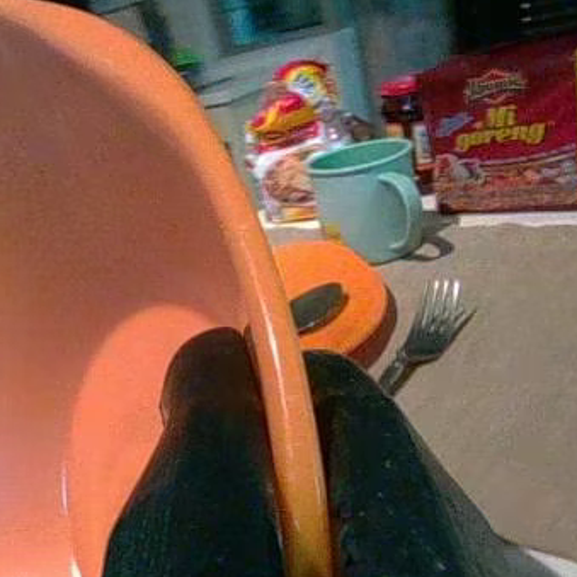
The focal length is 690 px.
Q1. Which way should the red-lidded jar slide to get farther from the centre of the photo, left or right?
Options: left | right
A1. right

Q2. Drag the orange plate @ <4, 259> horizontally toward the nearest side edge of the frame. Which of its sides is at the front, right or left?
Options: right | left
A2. left

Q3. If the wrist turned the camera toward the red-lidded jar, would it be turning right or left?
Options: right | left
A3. right

